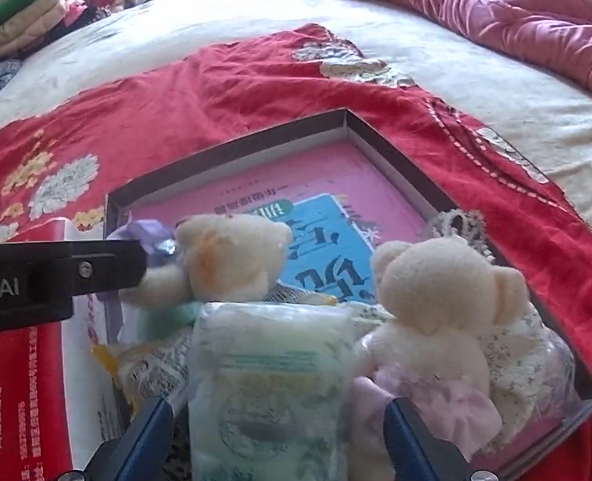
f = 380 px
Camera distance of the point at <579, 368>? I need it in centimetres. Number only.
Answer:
15.0
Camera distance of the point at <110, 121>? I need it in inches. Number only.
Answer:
19.5
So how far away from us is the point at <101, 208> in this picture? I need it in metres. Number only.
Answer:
0.340
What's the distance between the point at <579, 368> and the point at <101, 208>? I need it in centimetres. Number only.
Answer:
39.6
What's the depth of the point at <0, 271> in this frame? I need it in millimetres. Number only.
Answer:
66
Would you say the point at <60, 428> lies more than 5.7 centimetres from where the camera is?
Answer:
yes
